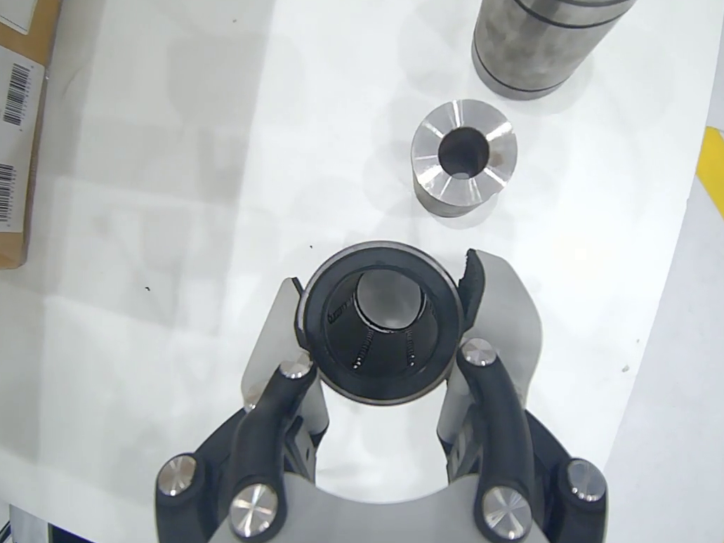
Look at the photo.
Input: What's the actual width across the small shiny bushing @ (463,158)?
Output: ~3.8 centimetres.
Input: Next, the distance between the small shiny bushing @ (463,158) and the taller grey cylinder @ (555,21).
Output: ~5.2 centimetres.
